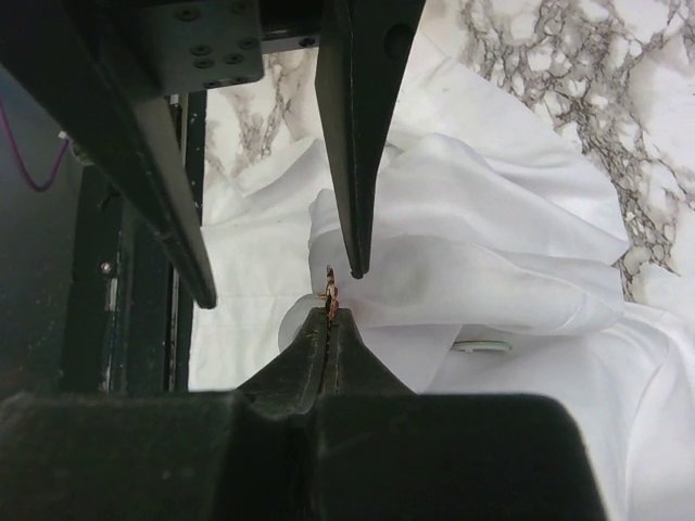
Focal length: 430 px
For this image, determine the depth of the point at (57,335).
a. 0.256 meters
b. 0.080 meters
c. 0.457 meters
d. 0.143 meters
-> c
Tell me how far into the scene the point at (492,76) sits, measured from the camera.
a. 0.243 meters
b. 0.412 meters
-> b
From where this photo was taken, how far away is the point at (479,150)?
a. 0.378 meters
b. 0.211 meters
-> a
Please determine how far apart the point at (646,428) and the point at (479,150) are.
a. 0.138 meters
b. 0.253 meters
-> b
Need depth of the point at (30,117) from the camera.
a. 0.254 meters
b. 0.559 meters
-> b
